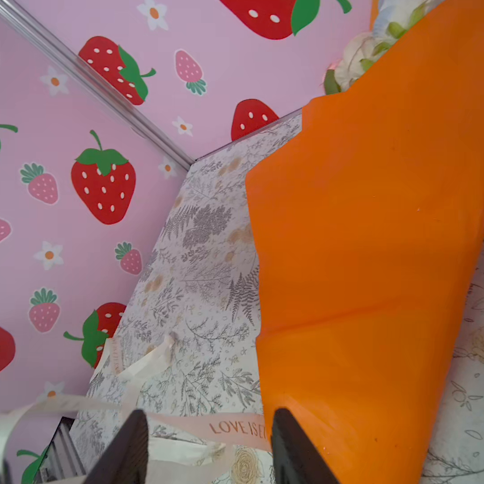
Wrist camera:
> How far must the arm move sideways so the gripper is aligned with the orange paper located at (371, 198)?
For the orange paper located at (371, 198): 162 millimeters to the right.
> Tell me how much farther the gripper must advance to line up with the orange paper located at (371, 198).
224 millimeters.
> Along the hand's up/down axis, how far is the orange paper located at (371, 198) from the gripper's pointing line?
Should be 2 millimeters up.
